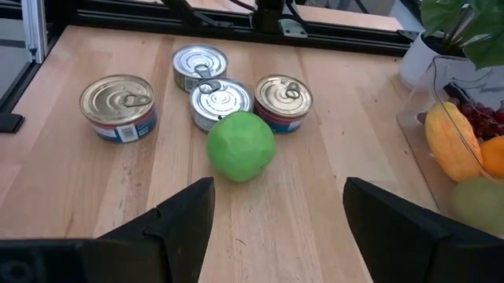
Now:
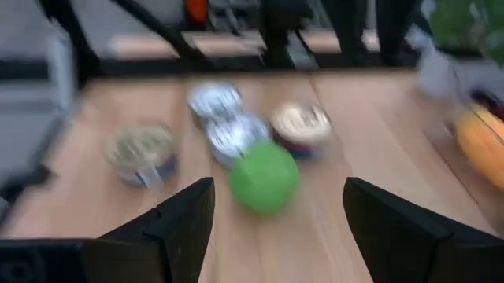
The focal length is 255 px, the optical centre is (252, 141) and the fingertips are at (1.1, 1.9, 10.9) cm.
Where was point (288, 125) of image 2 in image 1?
[270, 97]
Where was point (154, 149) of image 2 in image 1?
[134, 106]
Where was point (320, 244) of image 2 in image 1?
[289, 217]
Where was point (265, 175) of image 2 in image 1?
[243, 144]
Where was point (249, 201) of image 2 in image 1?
[224, 167]
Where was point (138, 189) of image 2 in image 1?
[113, 144]
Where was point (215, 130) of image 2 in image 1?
[197, 93]
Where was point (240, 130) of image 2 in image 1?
[222, 95]
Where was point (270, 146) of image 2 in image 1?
[250, 117]
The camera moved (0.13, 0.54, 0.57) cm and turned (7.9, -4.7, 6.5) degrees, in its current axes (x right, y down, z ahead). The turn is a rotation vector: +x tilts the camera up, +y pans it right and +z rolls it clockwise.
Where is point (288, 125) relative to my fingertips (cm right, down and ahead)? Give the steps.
Match in image 1: (270, 97)
Lens distortion: small
Without the rotation = (270, 97) rotated by (-7.9, 4.7, -6.5) degrees = (288, 129)
Parallax in y = 129 − 125 = 4 px, too small to triangulate
Depth ≈ 35.7 cm
Right of the camera = (x − centre x) × depth / focal length = (288 − 252) × 35.7 / 255 = 5.0 cm
Down from the camera = (y − centre y) × depth / focal length = (125 − 141) × 35.7 / 255 = -2.2 cm
From the fingertips = (right, down, depth) − fingertips = (5.0, -2.2, 35.7) − (1.1, 1.9, 10.9) = (3.9, -4.1, 24.8) cm
Between the fingers? no
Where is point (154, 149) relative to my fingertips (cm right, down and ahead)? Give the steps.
Match in image 1: (134, 106)
Lens distortion: small
Without the rotation = (134, 106) rotated by (-7.9, 4.7, -6.5) degrees = (158, 154)
Parallax in y = 154 − 149 = 5 px, too small to triangulate
Depth ≈ 31.8 cm
Right of the camera = (x − centre x) × depth / focal length = (154 − 252) × 31.8 / 255 = -12.2 cm
Down from the camera = (y − centre y) × depth / focal length = (149 − 141) × 31.8 / 255 = 1.0 cm
From the fingertips = (right, down, depth) − fingertips = (-12.2, 1.0, 31.8) − (1.1, 1.9, 10.9) = (-13.3, -0.9, 20.9) cm
Between the fingers? no
